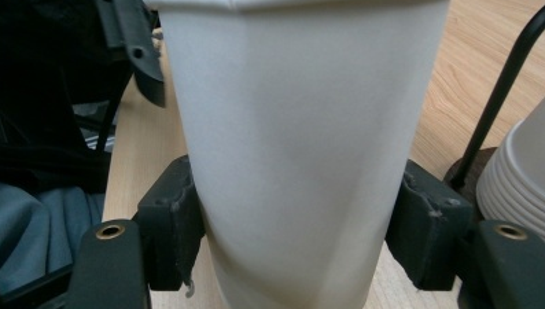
(1) Distance from camera: which is greater, the surface at x=369, y=203 or the table at x=456, y=81?
Solution: the table at x=456, y=81
(2) How far is the white cup at x=298, y=151 located from the surface at x=379, y=275 (inches)?
Solution: 6.3 inches
(3) How far is the white cup at x=298, y=151 from me, looking through this camera (inches)?
Solution: 2.2 inches
(4) Any idea how far the table at x=456, y=81 is from the surface at x=191, y=125 (inches)?
Solution: 11.9 inches
(5) Report the depth value at the surface at x=536, y=239. Give it in inches.
Solution: 2.4 inches
(6) Would you say the surface at x=337, y=158 is behind the surface at x=379, y=275, depth-wise, from the camera's view? Answer yes or no.
Solution: no
